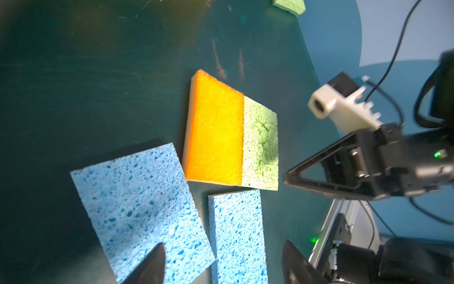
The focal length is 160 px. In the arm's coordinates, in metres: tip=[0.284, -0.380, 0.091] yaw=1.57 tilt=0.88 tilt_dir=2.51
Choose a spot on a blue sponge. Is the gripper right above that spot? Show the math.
Blue sponge: pixel (137, 204)
Where the gripper would land: (181, 228)
Error right in the image: about -0.038 m
Error up in the image: about 0.021 m
Image right, in the arm's axes = (cos(yaw), sin(yaw)) = (cos(1.57), sin(1.57)) = (0.001, 1.000)
Image up, in the arm's axes = (-sin(yaw), cos(yaw)) = (-1.000, 0.001)
Move = error right * image right + error up * image up = -0.038 * (0.001, 1.000) + 0.021 * (-1.000, 0.001) = (-0.021, -0.038) m
New position = tip + move = (0.284, -0.380) + (-0.021, -0.038) = (0.263, -0.418) m
Length of the move = sqrt((-0.021)^2 + (-0.038)^2) = 0.043 m
Lined up (within 0.02 m)? 0.043 >= 0.02, so no
